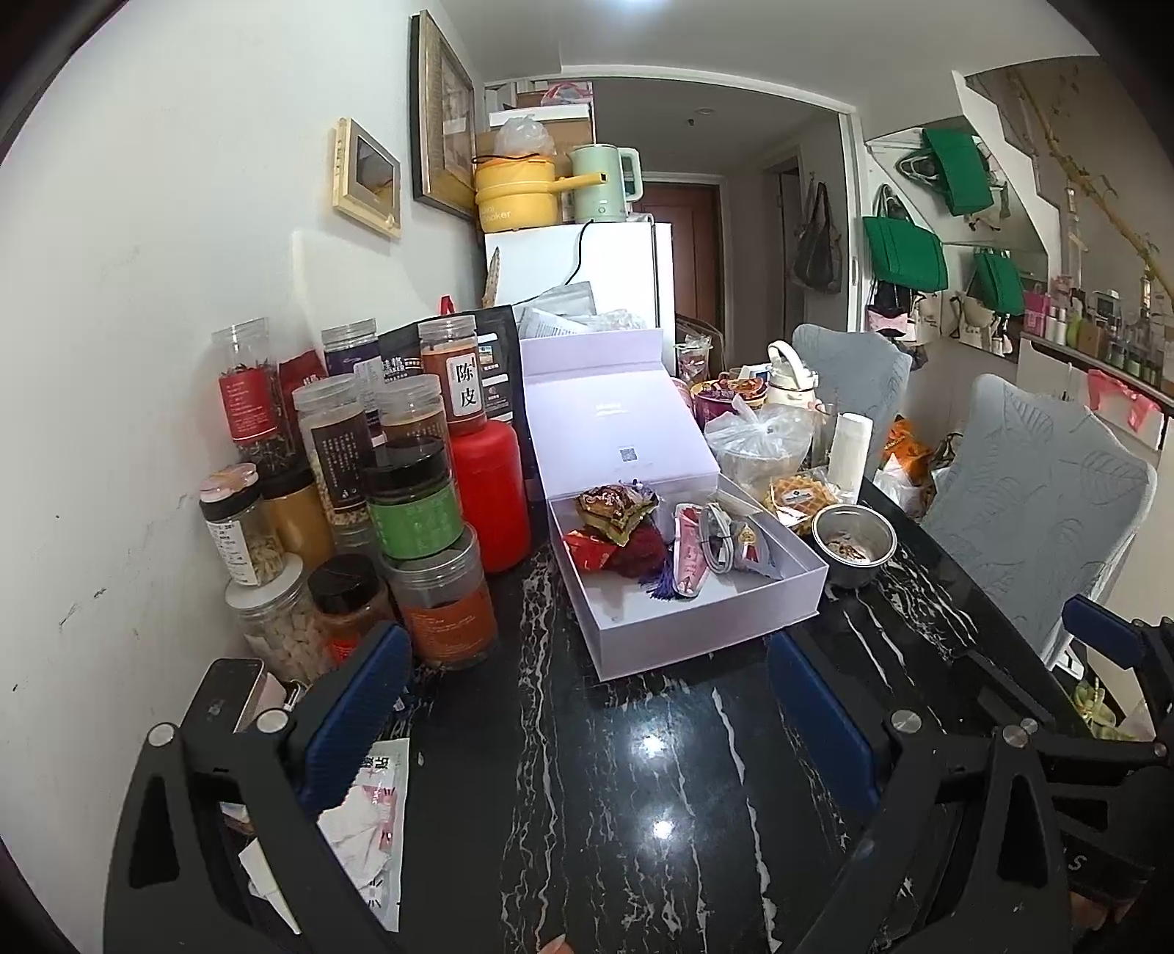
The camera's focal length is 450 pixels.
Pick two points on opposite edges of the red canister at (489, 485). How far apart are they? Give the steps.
Real span ≈ 15.3 cm
Endpoints: (482, 429), (501, 570)
Span in the image = √((501 - 482)² + (570 - 429)²) = 142 px
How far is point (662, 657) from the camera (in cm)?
35.3
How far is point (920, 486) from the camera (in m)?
1.68
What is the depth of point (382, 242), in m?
0.61
